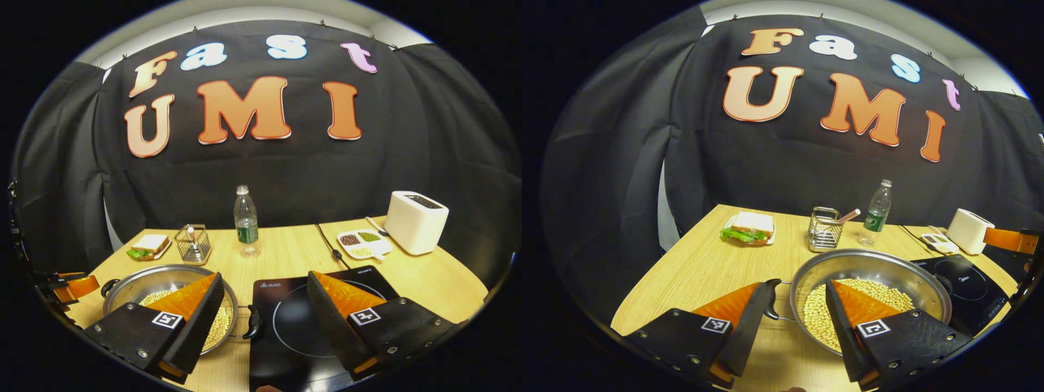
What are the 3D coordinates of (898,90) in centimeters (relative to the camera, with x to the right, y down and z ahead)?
(51.6, -56.3, 52.2)

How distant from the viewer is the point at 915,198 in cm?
69.6

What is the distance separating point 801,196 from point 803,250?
1.152 feet

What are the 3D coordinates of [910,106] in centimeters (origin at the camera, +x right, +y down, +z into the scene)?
(58.0, -47.8, 53.9)

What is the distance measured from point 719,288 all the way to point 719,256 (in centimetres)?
9.8

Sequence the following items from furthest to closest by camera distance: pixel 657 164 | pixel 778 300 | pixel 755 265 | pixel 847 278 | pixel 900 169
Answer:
pixel 900 169
pixel 657 164
pixel 755 265
pixel 847 278
pixel 778 300

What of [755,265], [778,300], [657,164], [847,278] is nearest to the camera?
[778,300]

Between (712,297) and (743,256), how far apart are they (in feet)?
0.465

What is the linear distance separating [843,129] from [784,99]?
27.4 cm

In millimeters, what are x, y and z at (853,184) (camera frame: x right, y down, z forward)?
(303, -59, 706)

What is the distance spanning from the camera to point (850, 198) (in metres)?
0.729

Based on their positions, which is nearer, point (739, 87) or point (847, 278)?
point (847, 278)

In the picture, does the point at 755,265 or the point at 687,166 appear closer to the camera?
the point at 755,265

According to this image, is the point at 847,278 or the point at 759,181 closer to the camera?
the point at 847,278

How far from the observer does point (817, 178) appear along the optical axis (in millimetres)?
708

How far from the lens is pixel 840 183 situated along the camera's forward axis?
2.325 feet

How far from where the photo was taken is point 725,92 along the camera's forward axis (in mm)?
582

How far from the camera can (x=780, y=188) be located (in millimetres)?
731

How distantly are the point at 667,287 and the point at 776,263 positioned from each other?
24.1 centimetres

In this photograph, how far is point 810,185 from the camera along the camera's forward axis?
0.720 metres

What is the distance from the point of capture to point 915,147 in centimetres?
61.1

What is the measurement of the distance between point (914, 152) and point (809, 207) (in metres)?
0.589

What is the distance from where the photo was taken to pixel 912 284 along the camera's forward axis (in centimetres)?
22.9
